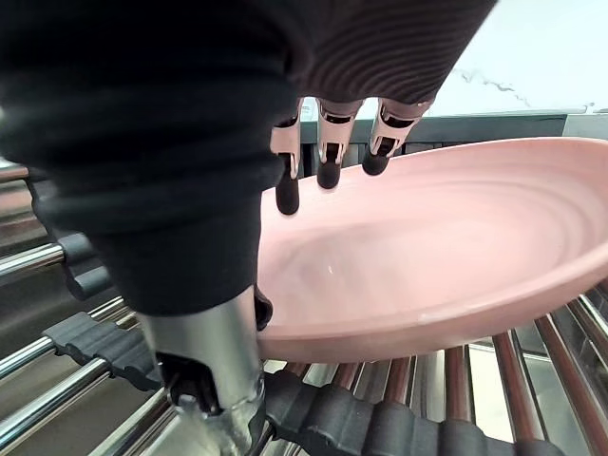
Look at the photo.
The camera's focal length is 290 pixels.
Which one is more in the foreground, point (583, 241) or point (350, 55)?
Point (350, 55)
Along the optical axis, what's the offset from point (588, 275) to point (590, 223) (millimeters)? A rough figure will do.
40 millimetres
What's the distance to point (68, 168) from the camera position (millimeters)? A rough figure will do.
45 millimetres
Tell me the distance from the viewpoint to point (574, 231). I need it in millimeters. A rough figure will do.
116 millimetres
